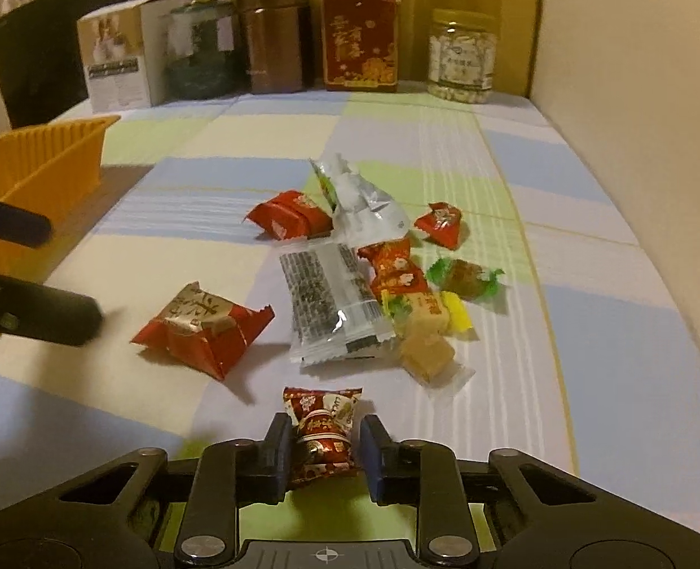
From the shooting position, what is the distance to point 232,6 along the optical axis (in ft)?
1.756

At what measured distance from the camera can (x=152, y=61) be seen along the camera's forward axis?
55.4 centimetres

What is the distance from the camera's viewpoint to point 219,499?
0.217 ft

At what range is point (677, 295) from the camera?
248 millimetres

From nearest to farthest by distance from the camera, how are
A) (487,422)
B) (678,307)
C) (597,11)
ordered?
(487,422) < (678,307) < (597,11)

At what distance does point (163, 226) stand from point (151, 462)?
0.263 metres

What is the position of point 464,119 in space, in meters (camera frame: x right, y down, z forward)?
(0.150, -0.216, 0.509)

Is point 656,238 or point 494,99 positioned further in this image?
point 494,99

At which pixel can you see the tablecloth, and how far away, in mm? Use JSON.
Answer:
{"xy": [610, 294], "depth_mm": 248}

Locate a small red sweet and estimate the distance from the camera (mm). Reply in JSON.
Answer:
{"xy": [322, 430], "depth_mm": 134}

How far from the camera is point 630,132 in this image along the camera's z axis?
322 millimetres

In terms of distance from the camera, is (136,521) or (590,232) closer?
(136,521)

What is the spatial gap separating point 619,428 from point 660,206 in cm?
21.3

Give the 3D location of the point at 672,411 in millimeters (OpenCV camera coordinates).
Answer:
(180, 64, 175)

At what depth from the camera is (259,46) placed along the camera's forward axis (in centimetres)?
55.1

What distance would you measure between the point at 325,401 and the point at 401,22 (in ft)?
2.138

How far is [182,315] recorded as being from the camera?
184 millimetres

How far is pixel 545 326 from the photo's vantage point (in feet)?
0.737

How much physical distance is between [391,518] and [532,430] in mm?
78

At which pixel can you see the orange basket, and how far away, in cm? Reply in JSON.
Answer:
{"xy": [40, 170], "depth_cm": 26.9}
